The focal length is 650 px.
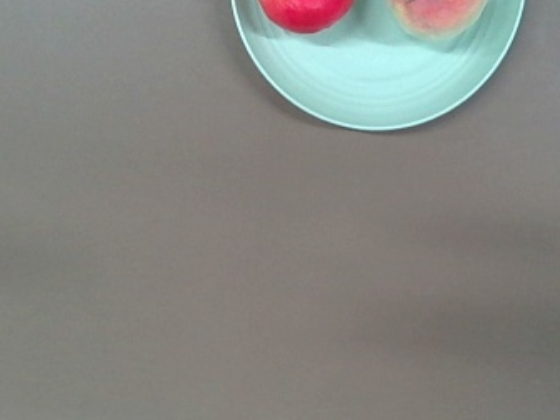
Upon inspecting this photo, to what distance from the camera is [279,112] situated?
0.537 meters

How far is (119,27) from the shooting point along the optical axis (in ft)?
1.735

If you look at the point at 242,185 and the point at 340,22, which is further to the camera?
the point at 242,185

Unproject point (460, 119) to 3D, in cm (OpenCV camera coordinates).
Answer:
(15.1, -7.6, 52.9)

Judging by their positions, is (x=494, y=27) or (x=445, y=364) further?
(x=445, y=364)

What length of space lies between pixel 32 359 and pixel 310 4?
40.2 cm

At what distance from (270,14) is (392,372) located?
13.06 inches

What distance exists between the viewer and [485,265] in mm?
556

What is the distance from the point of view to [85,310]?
58.8 cm

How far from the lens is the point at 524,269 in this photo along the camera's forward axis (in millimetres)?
555

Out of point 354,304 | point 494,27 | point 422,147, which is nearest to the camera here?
point 494,27

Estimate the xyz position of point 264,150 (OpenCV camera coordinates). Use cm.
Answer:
(-1.2, -4.9, 54.5)

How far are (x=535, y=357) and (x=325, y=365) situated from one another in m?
0.193

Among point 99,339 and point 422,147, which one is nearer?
point 422,147

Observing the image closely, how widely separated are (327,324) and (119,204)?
210 mm

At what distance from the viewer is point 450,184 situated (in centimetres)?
54.2

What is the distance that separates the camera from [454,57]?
1.676 ft

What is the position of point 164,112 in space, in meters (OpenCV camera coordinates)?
(-0.095, -0.080, 0.542)

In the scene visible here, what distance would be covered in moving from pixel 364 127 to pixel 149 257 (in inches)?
8.58

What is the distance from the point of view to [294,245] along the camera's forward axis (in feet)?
1.845

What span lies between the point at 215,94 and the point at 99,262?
7.10 inches

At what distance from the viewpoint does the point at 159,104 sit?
1.776 feet

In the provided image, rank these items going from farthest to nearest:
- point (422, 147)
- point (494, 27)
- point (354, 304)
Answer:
point (354, 304) > point (422, 147) > point (494, 27)
